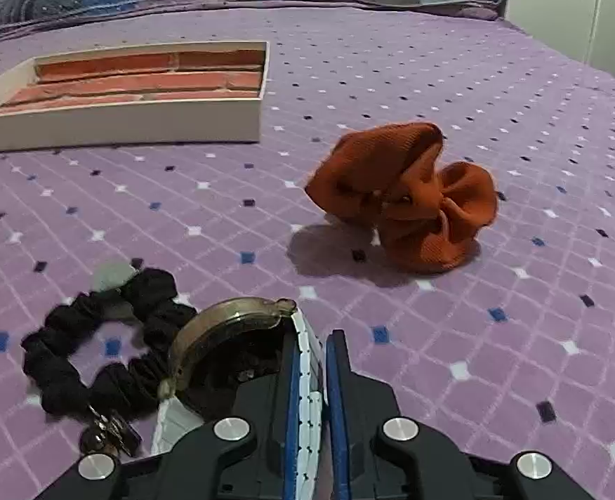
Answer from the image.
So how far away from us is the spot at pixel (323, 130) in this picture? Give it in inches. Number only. 13.5
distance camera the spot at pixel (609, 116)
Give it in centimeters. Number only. 45.9
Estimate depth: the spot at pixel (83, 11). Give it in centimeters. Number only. 93.7
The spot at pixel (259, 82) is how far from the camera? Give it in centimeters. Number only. 44.6
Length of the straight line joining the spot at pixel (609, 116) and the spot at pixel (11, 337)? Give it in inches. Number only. 25.5
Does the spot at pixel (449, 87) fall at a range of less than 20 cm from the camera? No.
